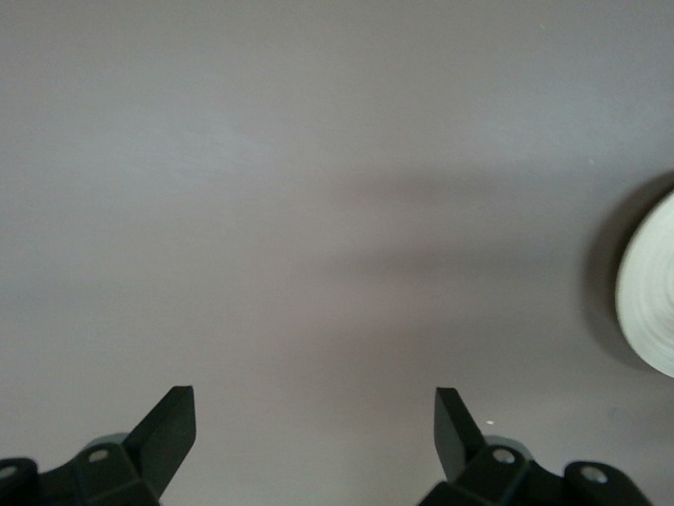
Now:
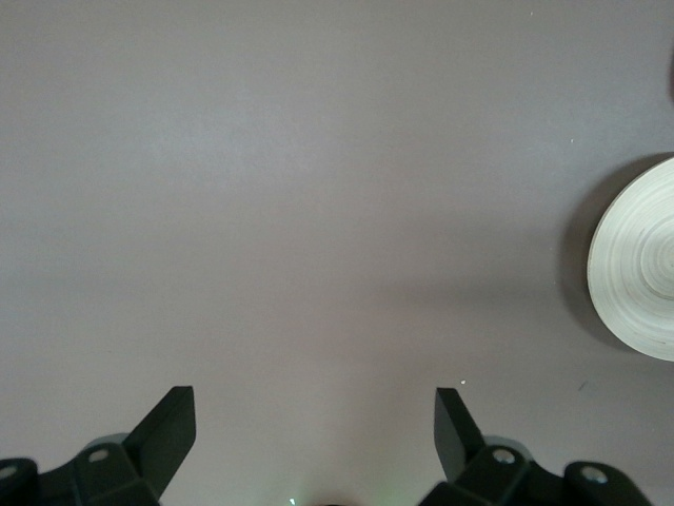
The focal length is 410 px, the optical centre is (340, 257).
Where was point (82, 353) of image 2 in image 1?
[64, 441]
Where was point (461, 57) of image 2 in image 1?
[470, 81]
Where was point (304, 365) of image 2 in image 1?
[320, 426]
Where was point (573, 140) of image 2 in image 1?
[593, 164]
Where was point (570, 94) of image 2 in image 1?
[588, 114]
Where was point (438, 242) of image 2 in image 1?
[457, 284]
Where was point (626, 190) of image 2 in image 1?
[655, 216]
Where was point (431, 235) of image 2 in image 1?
[448, 277]
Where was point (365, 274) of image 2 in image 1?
[380, 324]
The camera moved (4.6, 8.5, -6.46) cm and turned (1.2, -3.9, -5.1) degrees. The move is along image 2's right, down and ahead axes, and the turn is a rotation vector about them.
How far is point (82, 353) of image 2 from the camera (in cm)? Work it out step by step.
In image 1: (64, 441)
Lens distortion: small
Without the rotation = (64, 441) rotated by (-1.2, 3.9, 5.1) degrees = (86, 420)
Shift in y = 420 - 353 = 67 px
Pixels from centre = 420 - 257 = 163 px
Depth = (focal length * move down - pixels from centre * move ahead) / shift = (410 * 8.5 - 163 * (-6.46)) / 67 = (3485 - (-1052.98)) / 67 = 4537.98 / 67 = 67.7 cm
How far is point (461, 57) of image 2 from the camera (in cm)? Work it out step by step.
In image 1: (470, 81)
Lens distortion: small
Without the rotation = (470, 81) rotated by (-1.2, 3.9, 5.1) degrees = (515, 100)
Shift in x = 515 - 461 = 54 px
Pixels from centre = 515 - 340 = 175 px
Depth = (focal length * move right - pixels from centre * move ahead) / shift = (410 * 4.6 - 175 * (-6.46)) / 54 = (1886 - (-1130.5)) / 54 = 3016.5 / 54 = 55.9 cm
